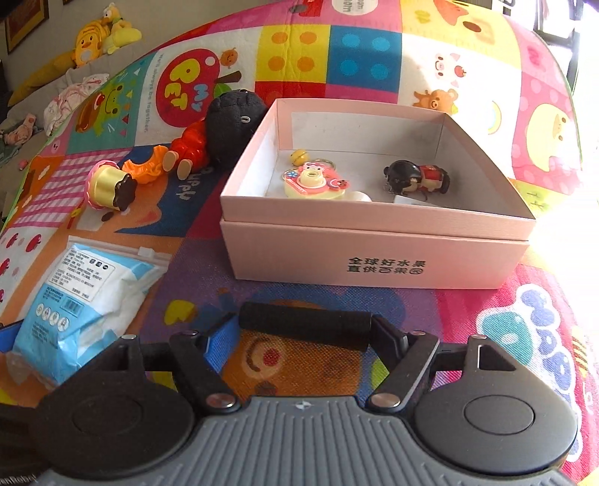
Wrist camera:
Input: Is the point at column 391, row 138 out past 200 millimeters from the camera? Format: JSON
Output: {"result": true}
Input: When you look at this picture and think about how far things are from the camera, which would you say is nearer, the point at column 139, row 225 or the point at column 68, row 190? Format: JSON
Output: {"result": "point at column 139, row 225"}
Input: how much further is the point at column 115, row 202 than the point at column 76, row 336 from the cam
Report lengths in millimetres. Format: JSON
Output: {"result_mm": 115}
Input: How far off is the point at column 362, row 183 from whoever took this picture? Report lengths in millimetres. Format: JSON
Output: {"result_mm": 261}
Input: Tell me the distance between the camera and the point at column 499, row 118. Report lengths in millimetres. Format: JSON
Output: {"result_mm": 300}
